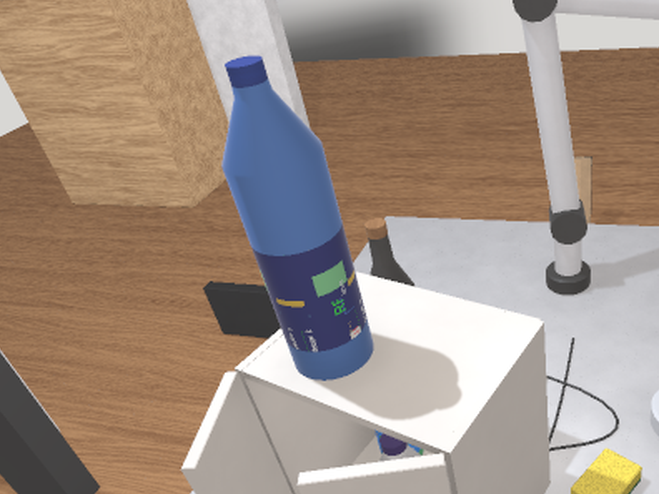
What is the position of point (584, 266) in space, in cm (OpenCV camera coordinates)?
(47.9, 3.5, 113.1)

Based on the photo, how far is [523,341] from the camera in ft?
2.090

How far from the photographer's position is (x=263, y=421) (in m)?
0.750

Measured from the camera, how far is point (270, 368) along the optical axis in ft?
2.304

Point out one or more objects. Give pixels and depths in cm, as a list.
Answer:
- bottle (293, 227): 57.2 cm
- sponge (606, 484): 73.7 cm

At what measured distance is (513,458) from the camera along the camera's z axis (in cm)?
66.4

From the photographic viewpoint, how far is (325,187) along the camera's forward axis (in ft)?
1.901

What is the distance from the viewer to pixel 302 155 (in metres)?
0.554

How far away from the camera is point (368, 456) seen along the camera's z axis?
2.973 ft

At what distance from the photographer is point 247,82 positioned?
0.541 meters
